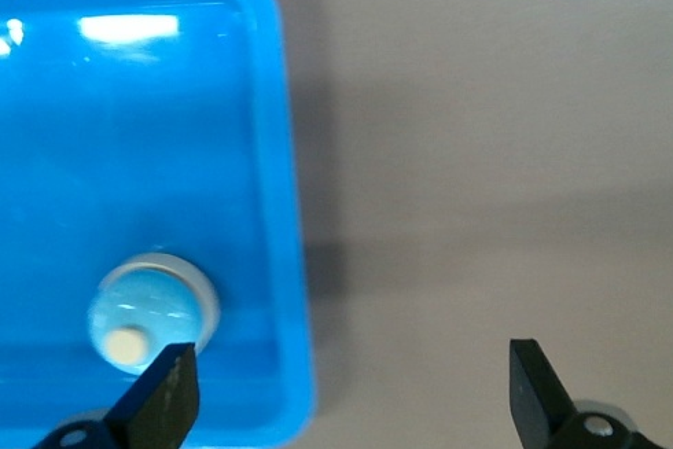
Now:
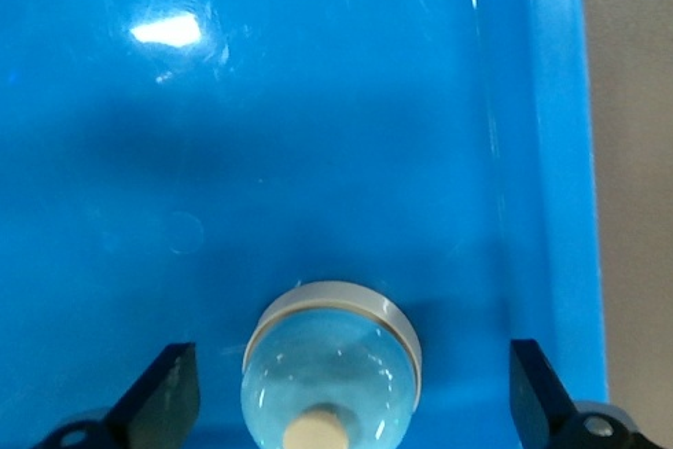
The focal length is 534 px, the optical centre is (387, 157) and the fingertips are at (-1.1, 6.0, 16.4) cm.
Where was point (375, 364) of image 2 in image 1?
[172, 303]
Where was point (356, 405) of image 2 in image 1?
[153, 327]
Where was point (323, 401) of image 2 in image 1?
[133, 323]
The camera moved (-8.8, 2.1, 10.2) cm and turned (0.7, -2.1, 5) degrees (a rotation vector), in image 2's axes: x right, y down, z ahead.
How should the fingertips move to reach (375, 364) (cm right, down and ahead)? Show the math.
Match in image 1: (172, 303)
Lens distortion: small
With the camera's turn undone = (172, 303) rotated by (-0.7, 2.1, -5) degrees = (207, 325)
Disparity in x = 207 - 375 = -168 px
Pixels from centre = 207 - 387 = -180 px
Depth = (focal length * move right - pixels from centre * move ahead) / disparity = (534 * (-8.8) - (-180) * 10.2) / (-168) = (-4699.2 - (-1836)) / (-168) = -2863.2 / (-168) = 17.0 cm
Right of the camera = (x - centre x) * depth / focal length = (375 - 387) * 17.0 / 534 = -0.4 cm
Down from the camera = (y - centre y) * depth / focal length = (364 - 157) * 17.0 / 534 = 6.6 cm
From the fingertips = (right, down, depth) - fingertips = (-0.4, 6.6, 17.0) - (-1.1, 6.0, 16.4) = (0.7, 0.6, 0.6) cm
Between the fingers? maybe
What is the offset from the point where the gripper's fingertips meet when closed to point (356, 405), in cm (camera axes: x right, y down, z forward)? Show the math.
Match in image 1: (153, 327)
Lens distortion: small
With the camera's turn undone = (153, 327) rotated by (-0.7, 2.1, -5) degrees = (191, 350)
Disparity in x = 191 - 356 = -165 px
Pixels from centre = 191 - 387 = -196 px
Depth = (focal length * move right - pixels from centre * move ahead) / disparity = (534 * (-8.8) - (-196) * 10.2) / (-165) = (-4699.2 - (-1999.2)) / (-165) = -2700 / (-165) = 16.4 cm
Right of the camera = (x - centre x) * depth / focal length = (356 - 387) * 16.4 / 534 = -1.0 cm
Down from the camera = (y - centre y) * depth / focal length = (405 - 157) * 16.4 / 534 = 7.6 cm
From the fingertips = (right, down, depth) - fingertips = (-1.0, 7.6, 16.4) - (-1.1, 6.0, 16.4) = (0.1, 1.6, 0.0) cm
Between the fingers? maybe
